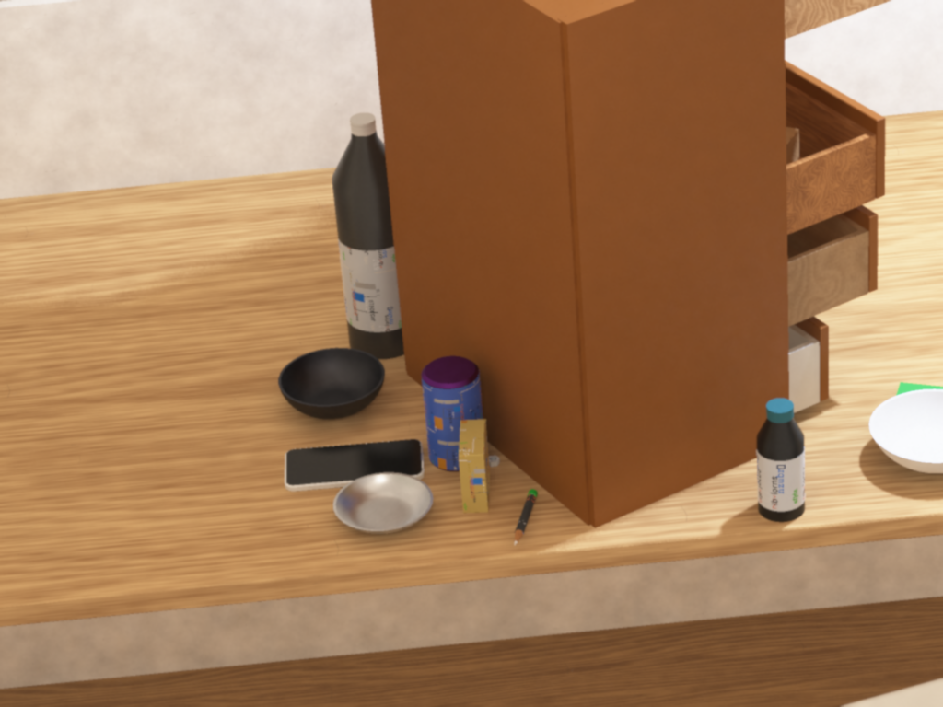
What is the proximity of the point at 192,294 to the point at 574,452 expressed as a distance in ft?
2.369

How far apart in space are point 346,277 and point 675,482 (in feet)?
1.680

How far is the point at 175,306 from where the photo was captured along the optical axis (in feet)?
12.312

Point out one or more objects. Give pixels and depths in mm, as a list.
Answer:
- bottle (367,243): 3524 mm

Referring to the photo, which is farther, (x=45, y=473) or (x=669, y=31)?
(x=45, y=473)

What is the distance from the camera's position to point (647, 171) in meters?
3.098

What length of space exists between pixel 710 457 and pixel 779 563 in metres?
1.145

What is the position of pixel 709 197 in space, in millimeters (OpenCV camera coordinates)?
(255, -167, 3163)

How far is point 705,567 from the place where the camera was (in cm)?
444.3

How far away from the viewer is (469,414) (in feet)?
11.018

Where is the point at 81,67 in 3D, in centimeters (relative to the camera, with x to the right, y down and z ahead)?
(-51.9, -38.1, 392.5)

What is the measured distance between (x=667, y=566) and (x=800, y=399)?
1.056m

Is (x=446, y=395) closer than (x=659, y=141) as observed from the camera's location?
No

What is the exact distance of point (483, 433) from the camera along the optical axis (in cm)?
332.1

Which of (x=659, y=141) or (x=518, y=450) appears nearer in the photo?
(x=659, y=141)

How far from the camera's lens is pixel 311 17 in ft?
12.828

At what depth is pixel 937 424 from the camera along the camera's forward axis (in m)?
3.396

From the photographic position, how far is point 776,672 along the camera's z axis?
14.362 ft
